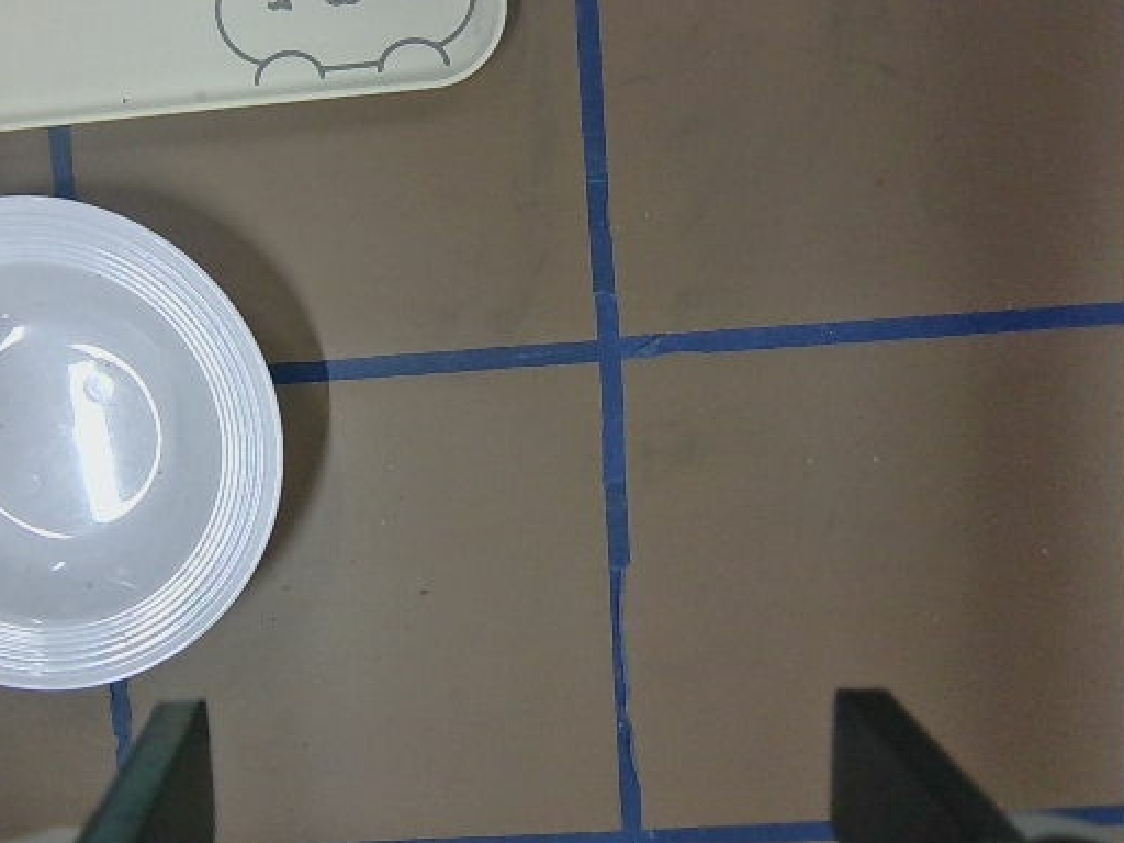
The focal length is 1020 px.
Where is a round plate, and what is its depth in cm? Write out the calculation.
Position in the image: (36, 442)
Opposite edges: (36, 198), (36, 688)
Apparent span = 688 - 198 = 490 px
Real span ≈ 22.2 cm
Depth = focal length · real span / apparent span = 1020 · 22.2 / 490 = 46.2 cm
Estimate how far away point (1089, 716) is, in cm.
47.6
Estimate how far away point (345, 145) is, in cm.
46.2
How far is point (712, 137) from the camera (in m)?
0.454
